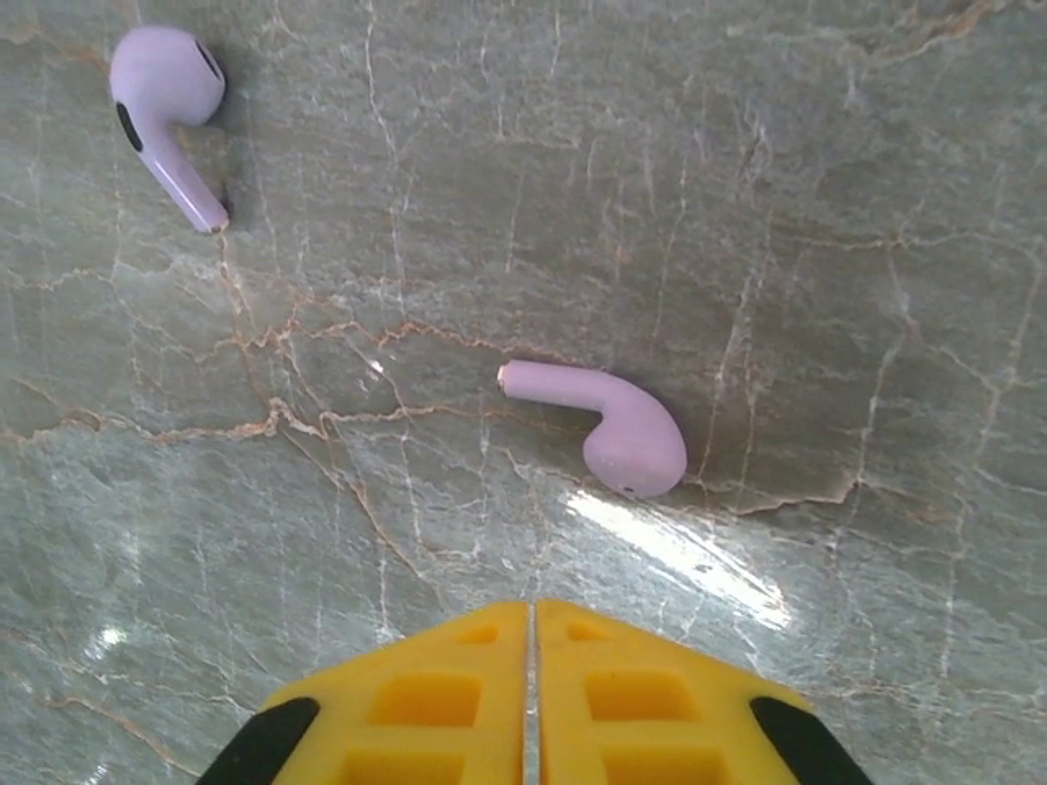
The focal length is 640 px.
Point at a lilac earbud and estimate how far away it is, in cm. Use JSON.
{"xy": [633, 450], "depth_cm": 10.2}
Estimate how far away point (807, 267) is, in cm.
8.9
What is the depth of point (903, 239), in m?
0.084
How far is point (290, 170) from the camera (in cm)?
11.2
